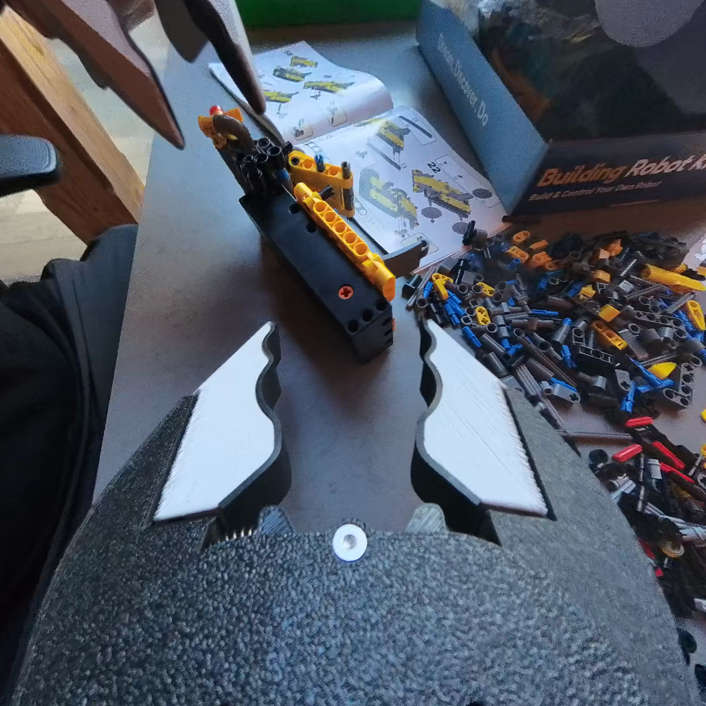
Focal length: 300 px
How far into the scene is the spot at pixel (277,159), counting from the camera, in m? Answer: 0.159 m
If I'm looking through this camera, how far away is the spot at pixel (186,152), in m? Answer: 0.275 m
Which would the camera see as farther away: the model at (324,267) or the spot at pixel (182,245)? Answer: the spot at pixel (182,245)
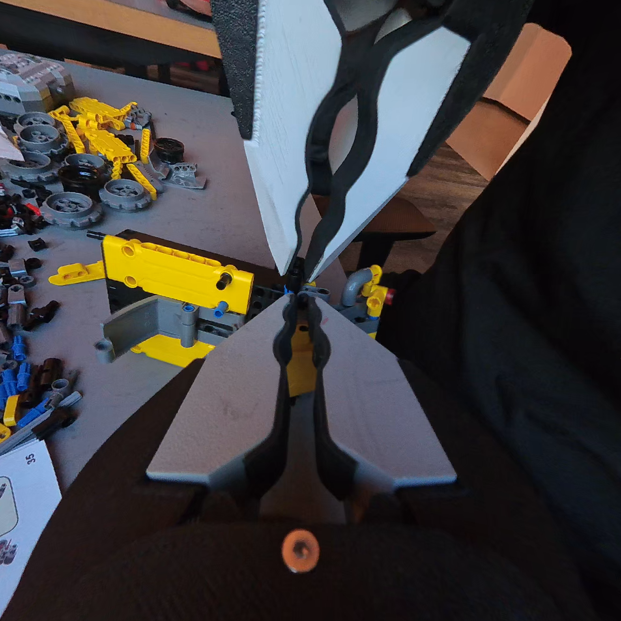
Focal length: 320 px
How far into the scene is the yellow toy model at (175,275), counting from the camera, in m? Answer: 0.154 m
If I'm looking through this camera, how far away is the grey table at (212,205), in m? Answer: 0.322 m
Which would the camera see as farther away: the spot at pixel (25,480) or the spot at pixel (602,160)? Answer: the spot at pixel (602,160)
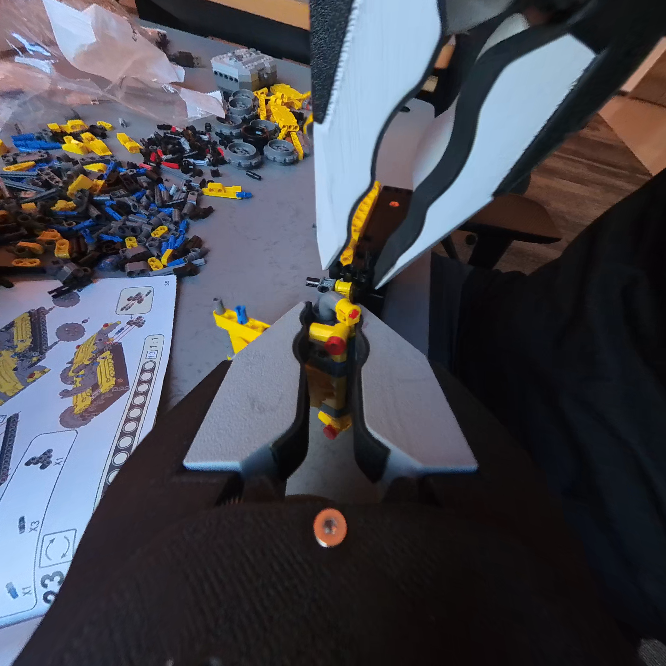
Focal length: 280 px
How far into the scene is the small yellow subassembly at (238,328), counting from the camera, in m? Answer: 0.142 m
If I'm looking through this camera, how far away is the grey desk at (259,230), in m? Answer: 0.259 m
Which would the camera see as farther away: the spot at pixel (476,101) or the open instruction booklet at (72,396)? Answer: the open instruction booklet at (72,396)
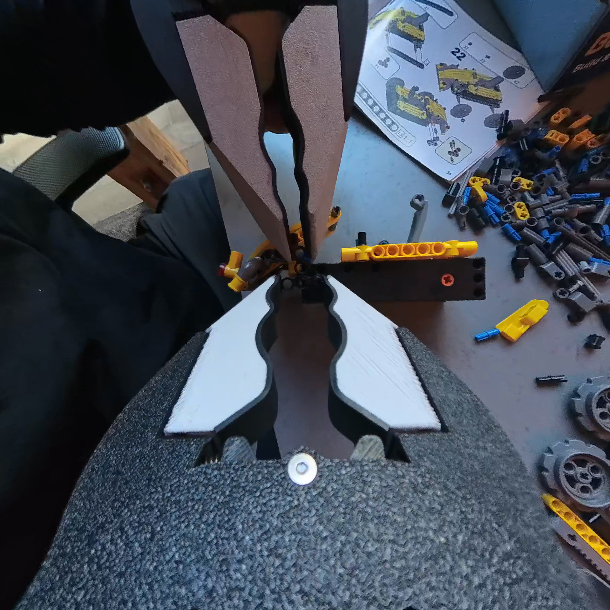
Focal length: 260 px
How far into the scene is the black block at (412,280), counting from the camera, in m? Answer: 0.147 m
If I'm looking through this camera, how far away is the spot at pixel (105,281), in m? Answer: 0.211 m
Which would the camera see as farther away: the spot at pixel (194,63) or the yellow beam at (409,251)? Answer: the yellow beam at (409,251)
